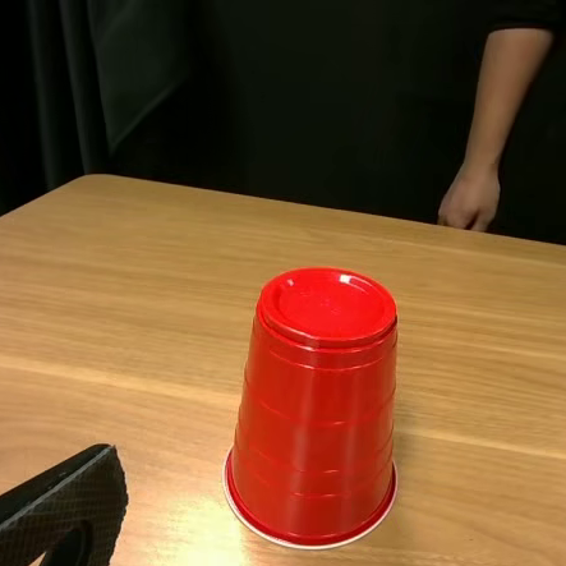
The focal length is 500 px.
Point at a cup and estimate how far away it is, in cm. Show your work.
Position in the image: (309, 473)
Edge pixels: (309, 548), (311, 268)
Apparent size = √((311 − 309)² + (548 − 268)²) = 280 px
True size ≈ 13.7 cm
Depth = focal length × true size ÷ apparent size = 500 × 13.7 ÷ 280 = 24.5 cm
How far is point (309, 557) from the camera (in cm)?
23.9
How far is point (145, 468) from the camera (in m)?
0.271
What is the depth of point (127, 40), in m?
0.633
